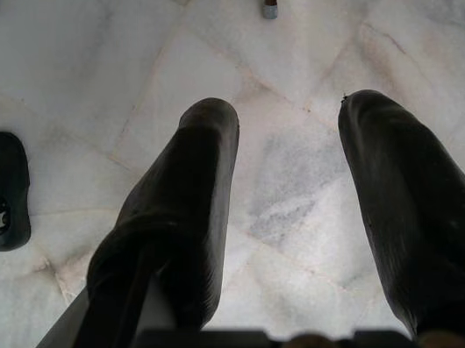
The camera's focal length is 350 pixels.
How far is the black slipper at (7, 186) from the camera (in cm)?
58.9
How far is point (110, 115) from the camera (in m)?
0.618
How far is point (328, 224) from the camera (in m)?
0.678
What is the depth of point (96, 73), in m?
0.611
